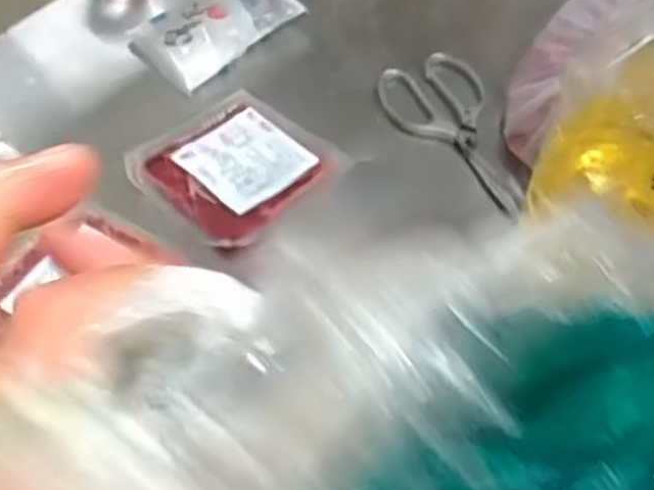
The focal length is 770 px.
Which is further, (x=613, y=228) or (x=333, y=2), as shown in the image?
(x=333, y=2)

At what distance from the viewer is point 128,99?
0.837 metres

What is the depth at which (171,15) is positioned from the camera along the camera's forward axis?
81.6cm

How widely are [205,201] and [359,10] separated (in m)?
0.322

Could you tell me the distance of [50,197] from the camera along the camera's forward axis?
0.158m

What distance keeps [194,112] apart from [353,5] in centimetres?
22.5

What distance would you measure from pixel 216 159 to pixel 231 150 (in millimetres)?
18

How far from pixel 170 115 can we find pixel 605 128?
17.61 inches

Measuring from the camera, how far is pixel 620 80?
0.557 metres

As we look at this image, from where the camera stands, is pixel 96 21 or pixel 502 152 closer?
pixel 502 152

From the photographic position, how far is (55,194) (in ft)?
0.521

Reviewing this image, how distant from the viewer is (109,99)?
0.838 m

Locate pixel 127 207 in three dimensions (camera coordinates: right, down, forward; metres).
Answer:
(-0.185, -0.035, 0.720)

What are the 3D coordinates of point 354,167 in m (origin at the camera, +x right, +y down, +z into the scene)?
(0.025, -0.072, 0.711)

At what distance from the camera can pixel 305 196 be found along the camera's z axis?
0.699 metres

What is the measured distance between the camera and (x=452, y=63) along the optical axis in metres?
0.802

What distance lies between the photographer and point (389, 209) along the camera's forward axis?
28.31 inches

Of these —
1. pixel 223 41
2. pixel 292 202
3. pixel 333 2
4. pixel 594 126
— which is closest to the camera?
pixel 594 126

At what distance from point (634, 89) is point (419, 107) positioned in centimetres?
25.5

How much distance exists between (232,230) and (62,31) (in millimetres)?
393

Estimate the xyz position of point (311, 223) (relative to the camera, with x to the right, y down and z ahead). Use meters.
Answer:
(-0.014, -0.020, 0.703)

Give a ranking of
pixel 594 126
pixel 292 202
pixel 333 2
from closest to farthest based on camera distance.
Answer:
pixel 594 126 < pixel 292 202 < pixel 333 2

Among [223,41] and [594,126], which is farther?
[223,41]
